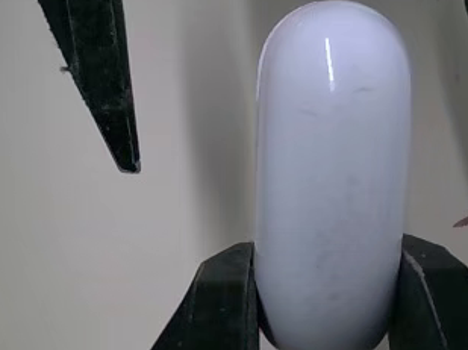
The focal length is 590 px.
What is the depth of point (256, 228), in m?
0.081
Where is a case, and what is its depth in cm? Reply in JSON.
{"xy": [332, 171], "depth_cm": 7.3}
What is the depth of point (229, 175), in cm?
17.9
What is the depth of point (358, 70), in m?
0.073
